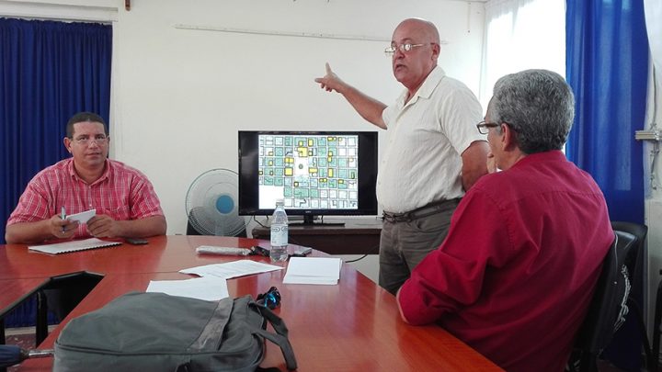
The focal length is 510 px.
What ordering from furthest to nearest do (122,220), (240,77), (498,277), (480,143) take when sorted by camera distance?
(240,77), (122,220), (480,143), (498,277)

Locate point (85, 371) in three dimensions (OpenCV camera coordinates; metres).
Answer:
(-0.39, 0.30, 0.81)

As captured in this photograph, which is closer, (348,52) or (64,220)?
(64,220)

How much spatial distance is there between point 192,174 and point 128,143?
1.75ft

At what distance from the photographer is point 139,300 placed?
1.00 m

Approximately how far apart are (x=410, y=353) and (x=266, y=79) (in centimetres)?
336

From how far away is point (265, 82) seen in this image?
13.6 feet

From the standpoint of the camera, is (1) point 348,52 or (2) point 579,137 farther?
(1) point 348,52

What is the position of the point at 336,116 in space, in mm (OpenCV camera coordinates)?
(43, -588, 4285)

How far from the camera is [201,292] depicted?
1.49m

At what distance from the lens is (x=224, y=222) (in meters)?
3.59

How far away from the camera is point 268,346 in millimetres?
1100

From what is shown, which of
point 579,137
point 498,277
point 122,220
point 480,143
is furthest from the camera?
point 579,137

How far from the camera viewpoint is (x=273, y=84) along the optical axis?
4.16m

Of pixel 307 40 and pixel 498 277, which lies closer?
pixel 498 277

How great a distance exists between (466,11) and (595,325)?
3800 millimetres

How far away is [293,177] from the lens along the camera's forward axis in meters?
3.56

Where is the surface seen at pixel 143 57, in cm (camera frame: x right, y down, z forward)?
(-145, -100, 394)

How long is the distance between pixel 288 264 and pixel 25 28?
3.19 m

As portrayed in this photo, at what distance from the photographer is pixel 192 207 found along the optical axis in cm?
363

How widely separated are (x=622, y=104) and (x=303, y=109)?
230cm

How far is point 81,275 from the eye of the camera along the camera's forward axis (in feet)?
5.86

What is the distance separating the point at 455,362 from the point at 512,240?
29 cm
